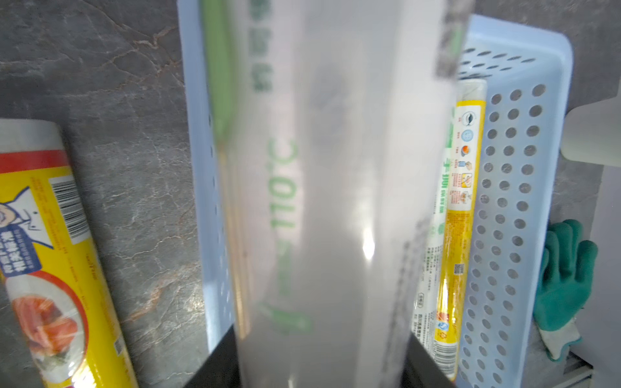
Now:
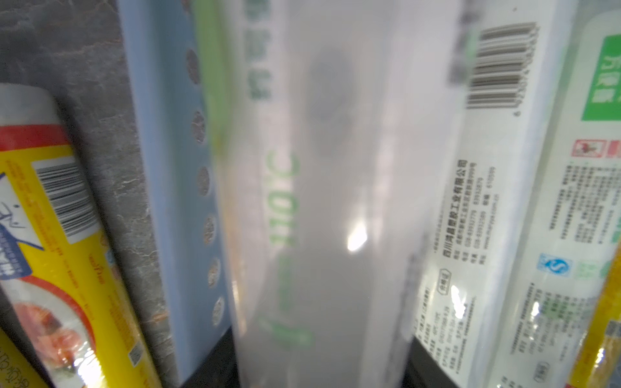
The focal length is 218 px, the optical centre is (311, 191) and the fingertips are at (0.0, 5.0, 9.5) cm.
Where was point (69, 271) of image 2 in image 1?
[71, 267]
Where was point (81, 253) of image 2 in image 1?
[80, 252]
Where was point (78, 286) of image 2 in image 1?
[77, 280]
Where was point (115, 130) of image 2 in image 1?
[109, 154]
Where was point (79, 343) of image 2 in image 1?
[75, 331]
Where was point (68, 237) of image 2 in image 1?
[72, 239]
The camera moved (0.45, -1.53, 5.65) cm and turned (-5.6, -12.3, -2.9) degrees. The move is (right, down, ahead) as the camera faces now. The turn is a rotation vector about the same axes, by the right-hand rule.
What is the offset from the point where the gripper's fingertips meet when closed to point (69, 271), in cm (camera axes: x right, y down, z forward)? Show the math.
In image 1: (71, 267)
Lens distortion: small
Without the rotation = (71, 267) rotated by (5.6, 12.3, 2.9) degrees = (157, 224)
Parallax in x = 157 − 69 = 88 px
Pixels from centre = 157 − 311 = -154 px
Depth = (focal length × move right − pixels from centre × move ahead) / parallax = (218 × 0.45 − (-154) × 5.65) / 88 = (98.1 − (-870.1)) / 88 = 968.2 / 88 = 11.0 cm
Right of the camera ≈ -12.3 cm
Down from the camera ≈ 3.8 cm
From the fingertips = (right, down, depth) − fingertips = (-12.3, 3.8, 11.0) − (0.0, 5.0, 9.5) = (-12.3, -1.2, 1.5) cm
Between the fingers? no
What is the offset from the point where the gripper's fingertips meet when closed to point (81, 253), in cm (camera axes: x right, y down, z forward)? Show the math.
In image 1: (80, 252)
Lens distortion: small
Without the rotation = (80, 252) rotated by (5.6, 12.3, 2.9) degrees = (163, 213)
Parallax in x = 163 − 81 = 82 px
Pixels from centre = 163 − 311 = -148 px
Depth = (focal length × move right − pixels from centre × move ahead) / parallax = (218 × 0.45 − (-148) × 5.65) / 82 = (98.1 − (-836.2)) / 82 = 934.3 / 82 = 11.4 cm
Right of the camera ≈ -12.1 cm
Down from the camera ≈ 3.0 cm
From the fingertips = (right, down, depth) − fingertips = (-12.1, 3.0, 11.4) − (0.0, 5.0, 9.5) = (-12.1, -2.0, 1.9) cm
Between the fingers? no
